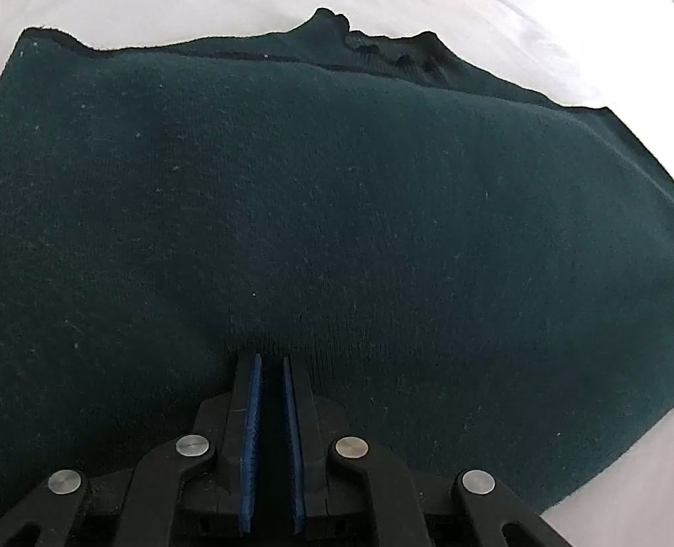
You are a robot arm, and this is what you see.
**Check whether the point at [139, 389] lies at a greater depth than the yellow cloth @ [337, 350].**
Yellow cloth not visible.

**What's the 3D distance the point at [25, 195] to the dark green knitted garment @ [282, 200], in millimeters? Digits only.**
89

**What's the distance to the point at [390, 42] from the camera position, in millimeters? Digits only.**
277

